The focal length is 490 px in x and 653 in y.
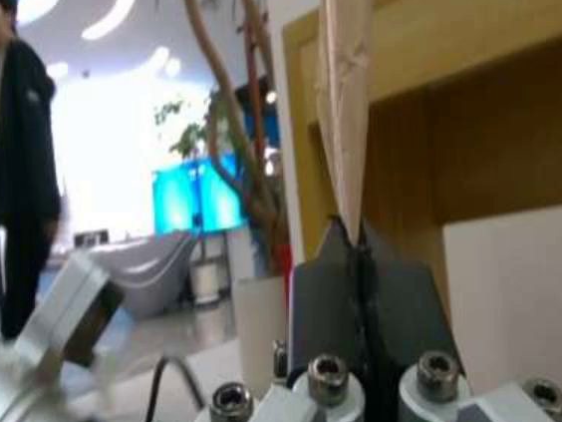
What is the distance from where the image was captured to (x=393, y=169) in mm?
713

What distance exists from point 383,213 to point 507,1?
0.28 m

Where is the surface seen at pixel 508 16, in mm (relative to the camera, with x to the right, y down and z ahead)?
(207, -132, 435)

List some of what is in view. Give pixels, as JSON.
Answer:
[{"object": "stick", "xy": [348, 43]}]

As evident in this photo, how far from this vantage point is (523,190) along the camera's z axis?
2.471 feet

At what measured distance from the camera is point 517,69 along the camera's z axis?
29.39 inches

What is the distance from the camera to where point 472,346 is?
3.569 ft

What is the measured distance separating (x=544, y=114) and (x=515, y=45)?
13.88 inches

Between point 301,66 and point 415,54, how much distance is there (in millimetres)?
135

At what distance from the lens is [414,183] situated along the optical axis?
0.76 m

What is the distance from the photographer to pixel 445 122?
828 mm

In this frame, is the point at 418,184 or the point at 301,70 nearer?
the point at 301,70

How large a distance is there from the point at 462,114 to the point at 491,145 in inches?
2.50

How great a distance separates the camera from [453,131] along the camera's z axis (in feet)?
2.69

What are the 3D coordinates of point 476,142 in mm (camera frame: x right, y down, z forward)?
(328, -86, 796)

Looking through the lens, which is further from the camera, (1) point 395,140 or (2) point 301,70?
(1) point 395,140

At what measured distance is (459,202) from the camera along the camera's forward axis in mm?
820
